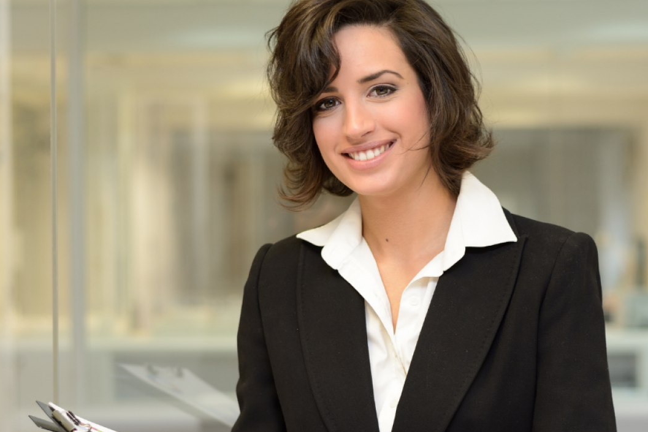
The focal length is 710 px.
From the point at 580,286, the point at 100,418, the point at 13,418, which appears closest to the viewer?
the point at 580,286

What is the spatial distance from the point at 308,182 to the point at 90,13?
137 centimetres

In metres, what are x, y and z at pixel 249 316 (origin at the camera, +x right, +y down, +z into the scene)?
(-0.16, 0.22, 1.52)

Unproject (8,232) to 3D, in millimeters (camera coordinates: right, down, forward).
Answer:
(-1072, 56, 2382)

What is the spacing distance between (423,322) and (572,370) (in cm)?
27

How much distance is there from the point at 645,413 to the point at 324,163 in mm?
1535

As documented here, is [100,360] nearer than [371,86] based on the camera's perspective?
No

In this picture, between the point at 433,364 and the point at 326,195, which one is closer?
the point at 433,364

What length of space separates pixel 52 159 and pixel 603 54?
6.51 feet

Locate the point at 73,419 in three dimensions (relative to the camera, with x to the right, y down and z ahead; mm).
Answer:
(-389, 316, 1095)

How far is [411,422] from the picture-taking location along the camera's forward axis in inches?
50.1

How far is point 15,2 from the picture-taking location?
7.07ft

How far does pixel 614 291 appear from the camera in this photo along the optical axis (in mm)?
2769

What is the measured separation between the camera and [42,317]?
2.52 m

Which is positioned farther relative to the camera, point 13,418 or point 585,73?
point 585,73

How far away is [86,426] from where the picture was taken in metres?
1.09

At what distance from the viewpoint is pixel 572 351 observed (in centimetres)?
124

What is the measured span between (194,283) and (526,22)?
1.56 metres

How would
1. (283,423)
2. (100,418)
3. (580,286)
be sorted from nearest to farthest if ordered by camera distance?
(580,286) < (283,423) < (100,418)

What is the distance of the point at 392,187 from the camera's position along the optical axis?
1346mm

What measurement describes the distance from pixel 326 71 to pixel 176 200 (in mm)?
1480

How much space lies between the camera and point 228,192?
8.96ft

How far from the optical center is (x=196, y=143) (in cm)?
272
